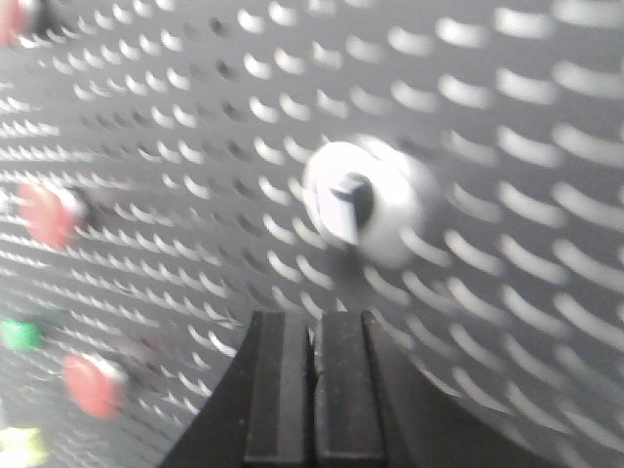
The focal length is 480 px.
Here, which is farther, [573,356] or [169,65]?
[169,65]

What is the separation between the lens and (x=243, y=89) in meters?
0.208

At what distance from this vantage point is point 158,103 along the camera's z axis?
245 millimetres

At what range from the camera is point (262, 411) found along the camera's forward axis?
0.076 metres

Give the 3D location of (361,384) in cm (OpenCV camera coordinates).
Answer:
(0.9, 3.0, 8.7)

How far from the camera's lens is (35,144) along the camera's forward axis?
337 millimetres

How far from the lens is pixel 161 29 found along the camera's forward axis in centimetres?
22.9

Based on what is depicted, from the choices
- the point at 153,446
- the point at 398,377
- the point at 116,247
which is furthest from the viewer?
the point at 153,446

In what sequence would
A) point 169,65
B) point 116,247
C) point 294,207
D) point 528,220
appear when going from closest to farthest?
point 528,220
point 294,207
point 169,65
point 116,247

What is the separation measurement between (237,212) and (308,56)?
0.081 meters

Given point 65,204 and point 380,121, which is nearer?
point 380,121

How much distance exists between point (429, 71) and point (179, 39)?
0.401 feet

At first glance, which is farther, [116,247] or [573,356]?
[116,247]

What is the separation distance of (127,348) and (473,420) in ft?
1.003

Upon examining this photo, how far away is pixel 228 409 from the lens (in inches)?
3.03

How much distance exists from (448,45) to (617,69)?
4.8 centimetres

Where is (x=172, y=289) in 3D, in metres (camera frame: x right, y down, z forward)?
(-0.080, 0.041, 0.280)

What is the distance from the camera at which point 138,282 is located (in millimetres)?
301

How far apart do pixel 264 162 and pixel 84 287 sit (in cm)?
21.0

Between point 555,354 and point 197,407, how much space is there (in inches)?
8.34

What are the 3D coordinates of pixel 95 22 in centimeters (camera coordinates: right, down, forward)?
(-11.4, -10.4, 25.8)

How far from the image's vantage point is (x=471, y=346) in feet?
0.572

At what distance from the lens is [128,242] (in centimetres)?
29.7
